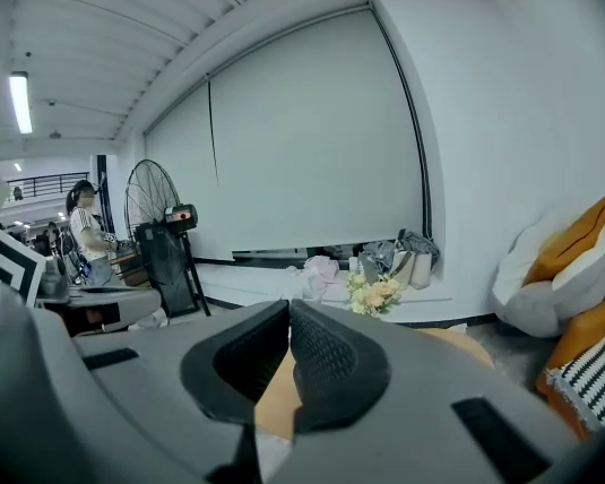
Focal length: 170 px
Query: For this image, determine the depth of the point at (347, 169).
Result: approximately 989 millimetres
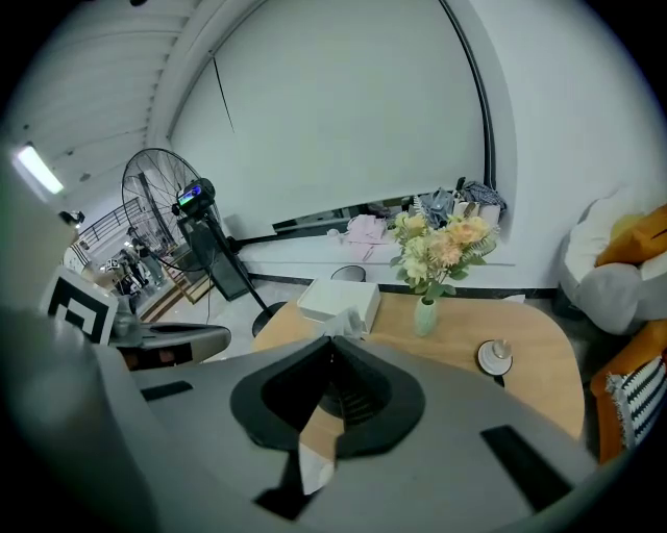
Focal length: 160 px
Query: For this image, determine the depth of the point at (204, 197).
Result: approximately 569 millimetres
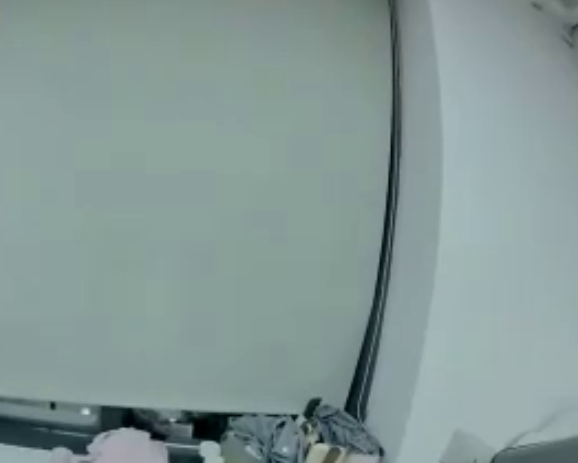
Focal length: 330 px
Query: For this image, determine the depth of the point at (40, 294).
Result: approximately 751 millimetres
